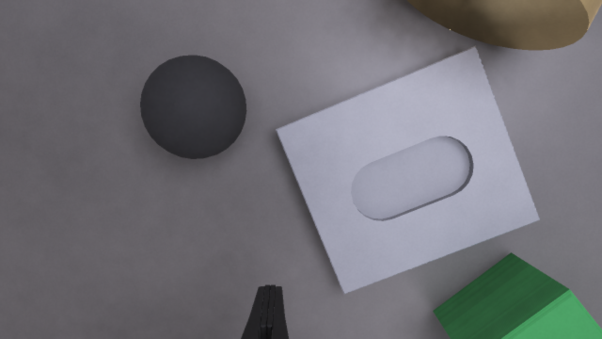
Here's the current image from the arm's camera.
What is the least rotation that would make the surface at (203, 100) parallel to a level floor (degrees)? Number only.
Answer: 25
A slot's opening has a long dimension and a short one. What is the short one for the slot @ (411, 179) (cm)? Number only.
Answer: 3
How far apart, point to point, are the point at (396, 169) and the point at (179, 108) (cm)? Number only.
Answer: 10
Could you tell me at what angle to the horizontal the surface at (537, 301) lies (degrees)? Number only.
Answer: 90
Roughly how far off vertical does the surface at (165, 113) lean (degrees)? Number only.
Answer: 74
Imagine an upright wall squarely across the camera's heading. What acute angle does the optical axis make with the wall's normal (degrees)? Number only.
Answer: 84
